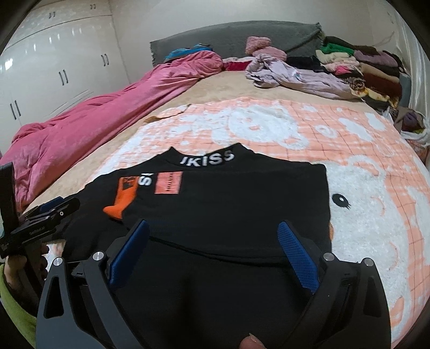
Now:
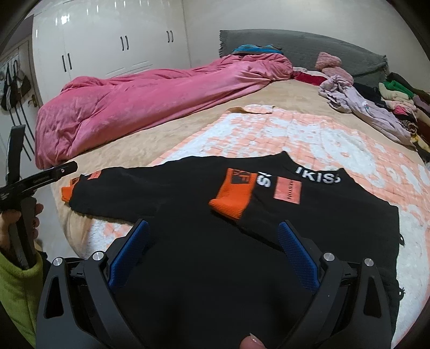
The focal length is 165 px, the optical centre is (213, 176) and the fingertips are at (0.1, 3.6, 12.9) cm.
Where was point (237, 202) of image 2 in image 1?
[121, 205]
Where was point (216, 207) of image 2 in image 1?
[107, 212]
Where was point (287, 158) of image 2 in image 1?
[173, 152]
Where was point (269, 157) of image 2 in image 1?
[156, 157]
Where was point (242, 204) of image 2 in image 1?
[123, 205]
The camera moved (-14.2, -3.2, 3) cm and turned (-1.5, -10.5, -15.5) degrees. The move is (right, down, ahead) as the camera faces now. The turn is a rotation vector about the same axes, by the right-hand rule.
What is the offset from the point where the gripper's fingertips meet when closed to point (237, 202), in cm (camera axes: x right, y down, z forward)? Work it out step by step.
Match in image 1: (121, 205)
Lens distortion: too large to triangulate
Estimated depth: about 22.6 cm
Right of the camera = (x - centre x) * depth / focal length = (237 - 213) * 22.6 / 165 = 3.3 cm
Down from the camera = (y - centre y) * depth / focal length = (202 - 176) * 22.6 / 165 = 3.6 cm
Offset = (right, down, depth) - fingertips = (3.3, 3.6, 22.6) - (0.1, 3.6, 12.9) = (3.2, 0.0, 9.7) cm
Would the fingertips close on that exact spot? no
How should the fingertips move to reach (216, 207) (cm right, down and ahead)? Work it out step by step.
Match in image 1: (107, 212)
Lens distortion: too large to triangulate
Estimated depth: about 22.3 cm
Right of the camera = (x - centre x) * depth / focal length = (216 - 213) * 22.3 / 165 = 0.4 cm
Down from the camera = (y - centre y) * depth / focal length = (207 - 176) * 22.3 / 165 = 4.2 cm
Offset = (right, down, depth) - fingertips = (0.4, 4.2, 22.3) - (0.1, 3.6, 12.9) = (0.3, 0.6, 9.4) cm
Would the fingertips close on that exact spot? no
